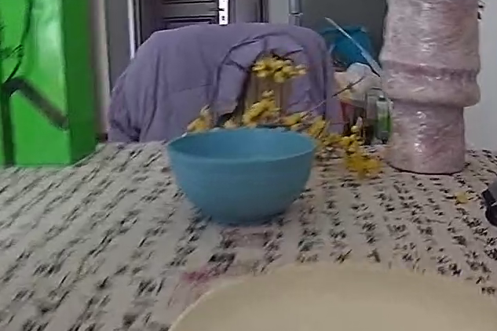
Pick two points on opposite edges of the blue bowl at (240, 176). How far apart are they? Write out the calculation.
True size ≈ 12.4 cm
Edge pixels: (175, 179), (310, 173)
Size in the image = sqrt((310 - 175)^2 + (179 - 173)^2) = 135 px
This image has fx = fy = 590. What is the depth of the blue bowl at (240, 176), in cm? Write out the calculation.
Depth = focal length * true size / size in the image = 590 * 12.4 / 135 = 54.2 cm
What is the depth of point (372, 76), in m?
2.306
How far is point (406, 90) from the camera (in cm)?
68.6
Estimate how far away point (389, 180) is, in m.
0.680
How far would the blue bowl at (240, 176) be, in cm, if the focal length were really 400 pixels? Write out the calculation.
Depth = focal length * true size / size in the image = 400 * 12.4 / 135 = 36.7 cm
